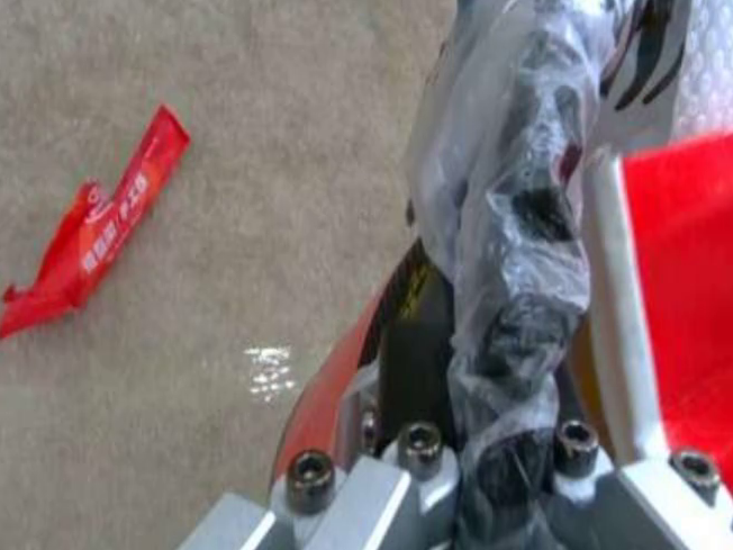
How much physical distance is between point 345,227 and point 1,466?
368 millimetres

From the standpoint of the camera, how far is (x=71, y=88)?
596 millimetres

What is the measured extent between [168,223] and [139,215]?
31 millimetres

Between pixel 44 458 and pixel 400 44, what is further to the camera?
pixel 400 44

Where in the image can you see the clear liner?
(519, 244)

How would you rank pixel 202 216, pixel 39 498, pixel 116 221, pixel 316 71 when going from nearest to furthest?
1. pixel 39 498
2. pixel 116 221
3. pixel 202 216
4. pixel 316 71

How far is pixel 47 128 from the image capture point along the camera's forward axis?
0.570m

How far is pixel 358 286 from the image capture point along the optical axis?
630 mm

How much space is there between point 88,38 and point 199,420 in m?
0.346

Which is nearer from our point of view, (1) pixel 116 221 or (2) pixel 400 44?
(1) pixel 116 221

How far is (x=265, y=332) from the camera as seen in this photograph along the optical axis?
0.568 metres

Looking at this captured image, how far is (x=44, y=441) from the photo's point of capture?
462 mm

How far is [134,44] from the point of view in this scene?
646 mm

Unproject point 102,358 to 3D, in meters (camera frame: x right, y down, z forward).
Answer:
(-0.231, 0.056, 0.503)

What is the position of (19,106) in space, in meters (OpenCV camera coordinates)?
(-0.336, -0.123, 0.569)

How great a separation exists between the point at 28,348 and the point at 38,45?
0.258 metres

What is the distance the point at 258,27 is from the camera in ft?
2.379

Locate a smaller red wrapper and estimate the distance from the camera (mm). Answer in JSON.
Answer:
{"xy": [90, 225], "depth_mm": 503}

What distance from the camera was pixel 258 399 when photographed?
0.538 metres
